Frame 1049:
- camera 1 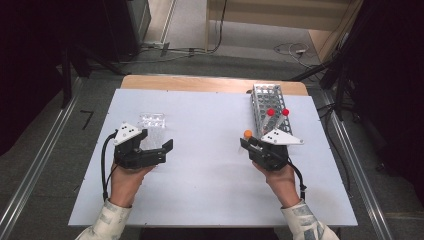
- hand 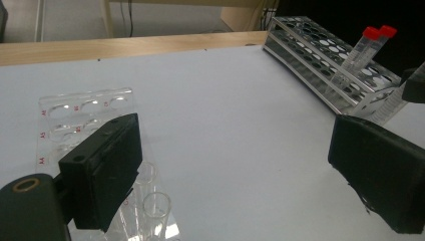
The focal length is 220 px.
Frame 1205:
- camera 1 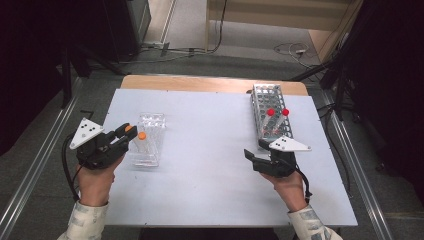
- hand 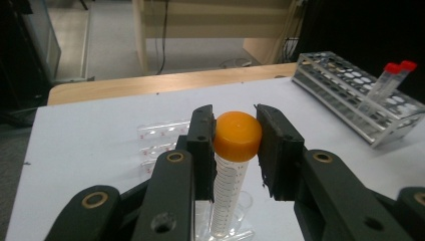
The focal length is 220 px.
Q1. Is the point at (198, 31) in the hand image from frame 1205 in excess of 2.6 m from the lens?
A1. no

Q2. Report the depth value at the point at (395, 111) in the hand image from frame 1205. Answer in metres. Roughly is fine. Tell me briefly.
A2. Estimated at 0.37 m.

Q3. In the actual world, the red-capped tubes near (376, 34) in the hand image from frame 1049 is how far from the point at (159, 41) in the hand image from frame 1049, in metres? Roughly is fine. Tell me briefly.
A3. It's about 0.39 m.

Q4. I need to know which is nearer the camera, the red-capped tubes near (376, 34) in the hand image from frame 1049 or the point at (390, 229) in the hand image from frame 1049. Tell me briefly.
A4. The point at (390, 229) in the hand image from frame 1049, by the look of it.

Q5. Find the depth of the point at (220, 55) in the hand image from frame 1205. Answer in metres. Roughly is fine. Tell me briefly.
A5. Its depth is about 2.21 m.

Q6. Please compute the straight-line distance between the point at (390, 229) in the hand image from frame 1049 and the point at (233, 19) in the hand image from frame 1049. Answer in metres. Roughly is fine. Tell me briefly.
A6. It comes to 2.19 m.

